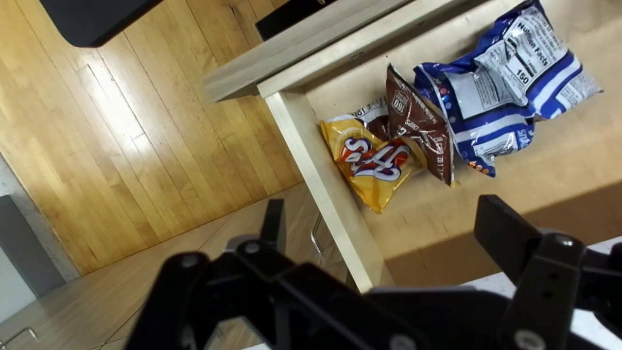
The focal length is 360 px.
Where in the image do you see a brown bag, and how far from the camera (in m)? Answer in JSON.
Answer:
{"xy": [423, 126], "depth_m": 0.306}

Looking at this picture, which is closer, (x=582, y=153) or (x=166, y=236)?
(x=582, y=153)

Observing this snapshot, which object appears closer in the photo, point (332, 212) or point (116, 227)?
point (332, 212)

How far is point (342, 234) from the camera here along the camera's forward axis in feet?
0.97

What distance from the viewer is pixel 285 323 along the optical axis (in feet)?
0.32

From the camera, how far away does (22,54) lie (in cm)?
127.2

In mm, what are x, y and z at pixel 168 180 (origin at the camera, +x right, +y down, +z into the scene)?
(-522, 20, 1283)

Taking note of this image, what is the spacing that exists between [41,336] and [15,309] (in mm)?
707

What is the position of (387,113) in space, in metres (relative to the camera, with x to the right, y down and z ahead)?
(0.071, -0.059, 0.345)

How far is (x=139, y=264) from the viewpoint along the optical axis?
3.597ft

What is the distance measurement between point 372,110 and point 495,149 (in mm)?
117

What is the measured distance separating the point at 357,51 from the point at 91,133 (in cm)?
134.4

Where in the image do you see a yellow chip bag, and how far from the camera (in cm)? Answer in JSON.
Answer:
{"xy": [373, 170], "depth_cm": 34.9}

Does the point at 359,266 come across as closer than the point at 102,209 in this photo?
Yes

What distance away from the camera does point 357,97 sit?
1.173ft

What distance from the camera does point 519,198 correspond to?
0.35 m

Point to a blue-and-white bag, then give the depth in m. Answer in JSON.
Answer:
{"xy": [491, 96], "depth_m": 0.282}

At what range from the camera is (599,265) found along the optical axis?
11.3 centimetres

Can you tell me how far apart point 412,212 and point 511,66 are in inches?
6.73

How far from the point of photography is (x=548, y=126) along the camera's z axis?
0.33m
